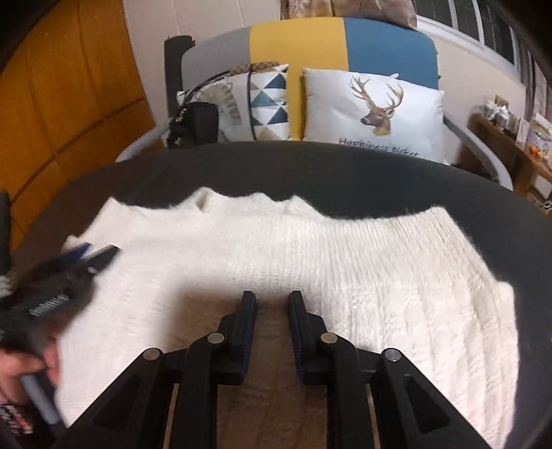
Operator: What is the distance between the camera and the dark table at x=242, y=166?
Robot: 296 mm
Operator: How far is pixel x=418, y=315 from where the picture was taken?
Robot: 99 mm
Operator: Camera-to-white knitted sweater at x=311, y=263 range?
Robot: 142 mm
Operator: How much distance separates the camera from pixel x=319, y=241?
Robot: 157 mm
Operator: Which of pixel x=206, y=347 and pixel x=420, y=203 is at the greater distance from the camera?
Robot: Pixel x=420, y=203
Operator: At what distance from the camera does pixel x=227, y=421 appear?
Robot: 74 mm
Operator: Compared with pixel x=162, y=105, is pixel x=280, y=314 closer to the camera? Return a boolean.
Robot: True
